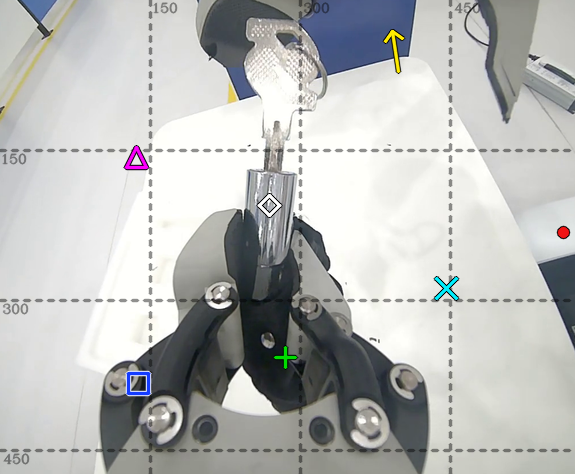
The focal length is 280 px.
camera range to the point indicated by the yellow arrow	56 cm
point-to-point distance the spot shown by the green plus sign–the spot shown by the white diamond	6 cm
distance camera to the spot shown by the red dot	60 cm
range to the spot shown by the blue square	7 cm
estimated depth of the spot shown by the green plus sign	11 cm
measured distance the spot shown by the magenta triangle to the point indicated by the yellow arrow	146 cm
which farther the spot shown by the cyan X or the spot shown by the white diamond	the spot shown by the cyan X
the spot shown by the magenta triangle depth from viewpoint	152 cm
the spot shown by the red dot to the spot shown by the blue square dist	84 cm
